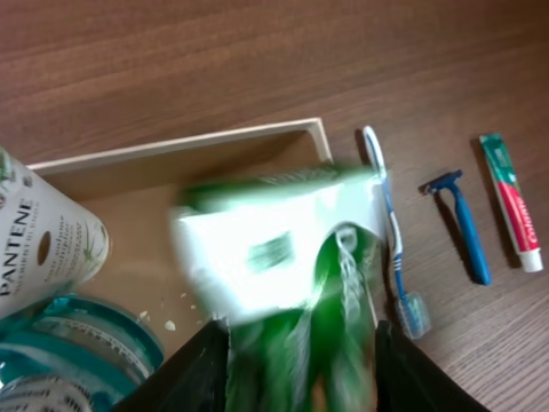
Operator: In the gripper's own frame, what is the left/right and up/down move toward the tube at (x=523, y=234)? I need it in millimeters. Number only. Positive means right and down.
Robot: (216, 111)
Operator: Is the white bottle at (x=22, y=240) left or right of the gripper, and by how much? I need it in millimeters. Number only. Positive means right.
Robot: -94
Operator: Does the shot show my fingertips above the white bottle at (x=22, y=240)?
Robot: no
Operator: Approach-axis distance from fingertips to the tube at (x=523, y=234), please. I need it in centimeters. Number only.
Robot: 24
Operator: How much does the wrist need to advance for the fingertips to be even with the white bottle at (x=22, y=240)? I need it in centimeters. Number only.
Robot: 3
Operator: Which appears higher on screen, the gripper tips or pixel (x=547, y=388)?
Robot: the gripper tips
